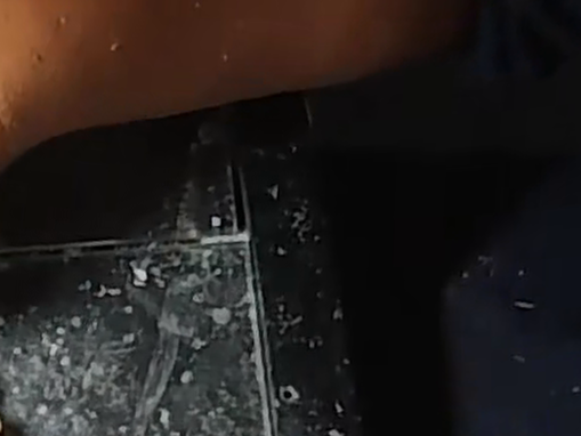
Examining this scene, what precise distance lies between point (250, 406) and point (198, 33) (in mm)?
136

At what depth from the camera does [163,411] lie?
1.089 feet

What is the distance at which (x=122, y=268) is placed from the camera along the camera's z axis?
1.174ft

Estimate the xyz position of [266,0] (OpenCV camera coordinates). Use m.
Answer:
(-0.009, -0.078, 0.336)

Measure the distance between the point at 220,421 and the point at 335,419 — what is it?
1.66 inches

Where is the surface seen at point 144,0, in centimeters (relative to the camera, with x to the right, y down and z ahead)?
(-4.8, -7.2, 30.0)

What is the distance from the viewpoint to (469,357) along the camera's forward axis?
1.245 ft

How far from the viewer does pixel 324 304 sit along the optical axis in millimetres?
358

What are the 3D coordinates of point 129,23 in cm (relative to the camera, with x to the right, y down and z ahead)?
(-5.3, -6.4, 29.8)

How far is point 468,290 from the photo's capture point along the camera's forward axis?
397mm

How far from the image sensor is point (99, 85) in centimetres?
30.4

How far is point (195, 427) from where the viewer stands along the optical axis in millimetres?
328

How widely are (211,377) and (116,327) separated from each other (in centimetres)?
4.2

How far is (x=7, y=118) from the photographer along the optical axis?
0.279 meters

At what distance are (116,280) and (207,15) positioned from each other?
11.0cm

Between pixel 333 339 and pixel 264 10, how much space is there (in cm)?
12.6

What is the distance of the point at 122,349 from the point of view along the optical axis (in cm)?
34.1
